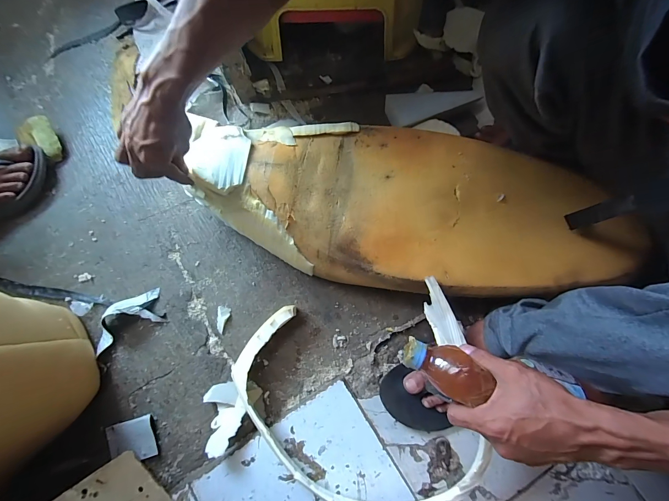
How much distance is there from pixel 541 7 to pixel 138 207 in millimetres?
670

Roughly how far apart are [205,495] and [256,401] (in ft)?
0.512

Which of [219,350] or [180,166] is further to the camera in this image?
[219,350]

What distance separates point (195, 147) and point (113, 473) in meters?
0.507

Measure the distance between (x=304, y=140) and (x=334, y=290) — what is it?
0.899ft

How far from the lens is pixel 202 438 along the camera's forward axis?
524mm

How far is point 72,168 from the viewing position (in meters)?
0.619

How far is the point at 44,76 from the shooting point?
2.169 ft

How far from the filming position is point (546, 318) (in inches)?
14.61

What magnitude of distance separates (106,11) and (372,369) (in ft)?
3.276

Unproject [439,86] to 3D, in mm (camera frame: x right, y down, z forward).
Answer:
(222, -351, 649)

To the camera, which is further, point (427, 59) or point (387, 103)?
point (427, 59)

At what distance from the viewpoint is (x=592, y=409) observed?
27.8 centimetres

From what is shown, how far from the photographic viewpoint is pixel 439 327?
44.5 cm

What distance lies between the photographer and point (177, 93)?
0.350 m

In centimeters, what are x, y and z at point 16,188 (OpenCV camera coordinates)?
(-60.9, -12.0, 57.7)

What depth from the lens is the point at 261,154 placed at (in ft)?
1.667

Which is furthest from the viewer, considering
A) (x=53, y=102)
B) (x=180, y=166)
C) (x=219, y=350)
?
(x=53, y=102)

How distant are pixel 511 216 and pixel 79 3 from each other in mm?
1069

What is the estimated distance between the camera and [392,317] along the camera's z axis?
0.565 m

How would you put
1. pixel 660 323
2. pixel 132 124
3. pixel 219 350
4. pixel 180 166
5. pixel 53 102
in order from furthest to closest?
pixel 53 102 > pixel 219 350 > pixel 180 166 > pixel 132 124 > pixel 660 323

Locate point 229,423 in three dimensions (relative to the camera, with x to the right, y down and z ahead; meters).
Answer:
(-0.173, 0.284, 0.506)

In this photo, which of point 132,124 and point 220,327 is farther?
point 220,327
